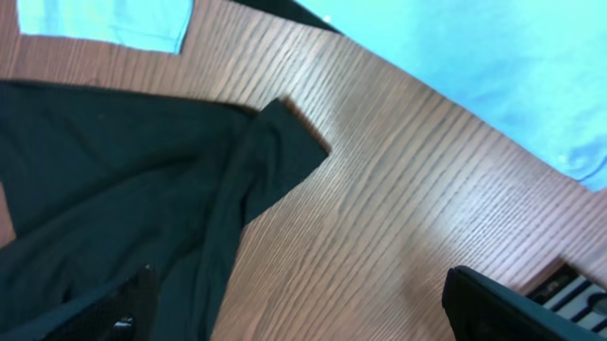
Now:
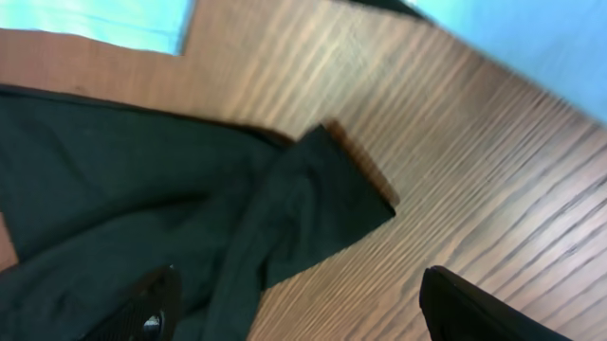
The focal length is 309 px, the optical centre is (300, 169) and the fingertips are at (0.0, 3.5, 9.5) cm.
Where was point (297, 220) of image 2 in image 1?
[265, 165]
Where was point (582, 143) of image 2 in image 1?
[428, 101]
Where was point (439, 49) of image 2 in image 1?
[347, 49]
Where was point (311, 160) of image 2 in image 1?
[273, 122]
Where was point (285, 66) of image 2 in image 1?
[254, 61]
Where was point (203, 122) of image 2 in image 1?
[195, 102]
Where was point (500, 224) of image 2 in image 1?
[392, 156]
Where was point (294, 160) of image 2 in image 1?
[262, 123]
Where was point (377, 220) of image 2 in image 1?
[319, 160]
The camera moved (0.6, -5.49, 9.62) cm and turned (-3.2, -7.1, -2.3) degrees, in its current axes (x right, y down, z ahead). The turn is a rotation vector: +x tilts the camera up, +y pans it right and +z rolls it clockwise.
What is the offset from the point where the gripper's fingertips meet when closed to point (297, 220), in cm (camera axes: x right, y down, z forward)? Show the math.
Same point in image 1: (265, 165)
Lens distortion: small
Corrected for the turn = (265, 165) rotated by (3.2, 7.1, 2.3) degrees = (304, 147)
Shift in y = 147 - 220 = -73 px
Pixels from centre = 147 - 169 = -22 px
Depth = (focal length * move down - pixels from centre * move ahead) / shift = (309 * (-5.49) - (-22) * 9.62) / (-73) = (-1696.41 - (-211.64)) / (-73) = -1484.77 / (-73) = 20.3 cm
Right of the camera = (x - centre x) * depth / focal length = (297 - 300) * 20.3 / 309 = -0.2 cm
Down from the camera = (y - centre y) * depth / focal length = (220 - 169) * 20.3 / 309 = 3.4 cm
From the fingertips = (right, down, depth) - fingertips = (-0.2, 3.4, 20.3) - (0.0, 3.5, 9.5) = (-0.2, -0.1, 10.8) cm
Would closing now pinch that exact spot? no
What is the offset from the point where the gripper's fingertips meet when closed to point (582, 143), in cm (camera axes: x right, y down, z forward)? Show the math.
Same point in image 1: (428, 101)
Lens distortion: small
Corrected for the turn = (428, 101) rotated by (3.2, 7.1, 2.3) degrees = (481, 84)
Shift in x = 481 - 582 = -101 px
Pixels from centre = 481 - 300 = 181 px
Depth = (focal length * move right - pixels from centre * move ahead) / shift = (309 * 0.6 - 181 * 9.62) / (-101) = (185.4 - 1741.22) / (-101) = -1555.82 / (-101) = 15.4 cm
Right of the camera ≈ 14.3 cm
Down from the camera ≈ -1.3 cm
From the fingertips = (right, down, depth) - fingertips = (14.3, -1.3, 15.4) - (0.0, 3.5, 9.5) = (14.3, -4.8, 5.9) cm
Would closing now pinch that exact spot? no
